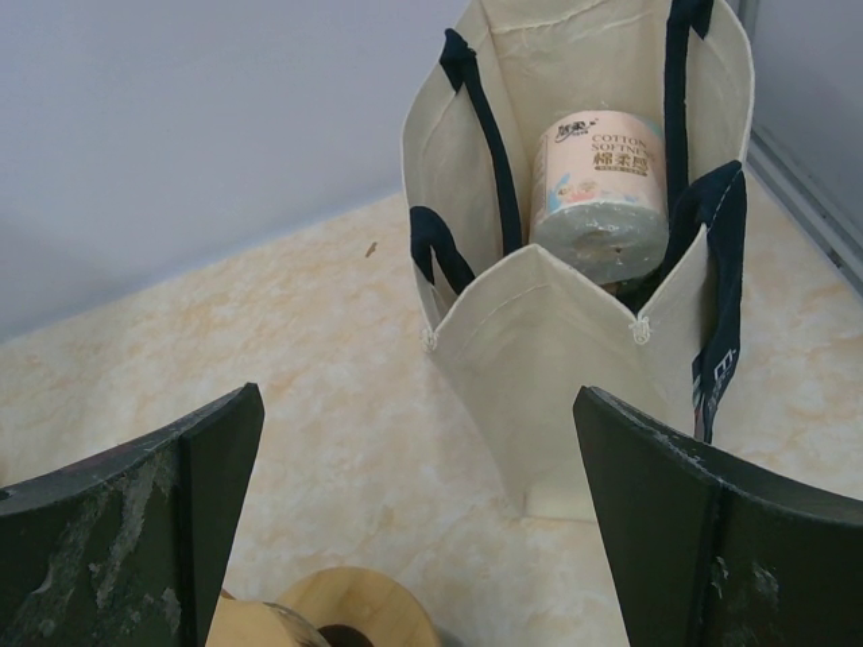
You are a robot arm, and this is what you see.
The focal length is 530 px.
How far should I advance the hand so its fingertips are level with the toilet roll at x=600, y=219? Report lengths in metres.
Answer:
0.232 m
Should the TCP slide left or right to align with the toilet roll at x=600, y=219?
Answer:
right
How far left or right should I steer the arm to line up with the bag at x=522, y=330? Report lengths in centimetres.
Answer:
5.1 cm right
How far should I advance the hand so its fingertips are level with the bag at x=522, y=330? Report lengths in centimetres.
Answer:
9.4 cm
